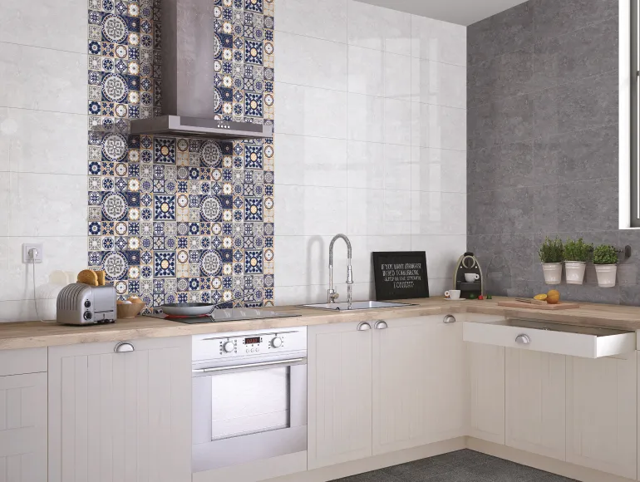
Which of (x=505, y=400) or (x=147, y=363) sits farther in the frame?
(x=505, y=400)

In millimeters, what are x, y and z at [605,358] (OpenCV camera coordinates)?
(1353, 557, 3227)

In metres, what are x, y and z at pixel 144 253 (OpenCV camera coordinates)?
(-0.90, 0.06, 3.49)

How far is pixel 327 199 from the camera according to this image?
413 centimetres

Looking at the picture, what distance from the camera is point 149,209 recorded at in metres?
3.51

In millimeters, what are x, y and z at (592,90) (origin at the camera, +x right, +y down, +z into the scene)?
(1570, -866, 3928)

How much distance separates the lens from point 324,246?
4.12 metres

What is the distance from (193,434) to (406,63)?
2.76 m

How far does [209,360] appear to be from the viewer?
3.08 metres

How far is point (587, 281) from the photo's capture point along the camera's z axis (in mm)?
3982

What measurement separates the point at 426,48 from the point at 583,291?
1897mm

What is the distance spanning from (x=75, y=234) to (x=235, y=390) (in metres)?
1.08

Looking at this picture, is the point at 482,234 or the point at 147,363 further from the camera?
the point at 482,234

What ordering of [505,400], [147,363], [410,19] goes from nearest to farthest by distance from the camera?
[147,363], [505,400], [410,19]

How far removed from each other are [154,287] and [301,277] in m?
0.90

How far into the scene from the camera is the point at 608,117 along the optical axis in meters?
3.84

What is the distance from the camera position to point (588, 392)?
3312 mm

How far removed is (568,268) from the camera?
13.0ft

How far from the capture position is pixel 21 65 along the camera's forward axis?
3.16 metres

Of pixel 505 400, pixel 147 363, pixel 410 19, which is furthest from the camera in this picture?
pixel 410 19

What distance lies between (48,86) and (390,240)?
2.24 m

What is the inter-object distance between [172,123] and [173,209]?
561mm

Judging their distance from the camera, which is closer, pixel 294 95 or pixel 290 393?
pixel 290 393
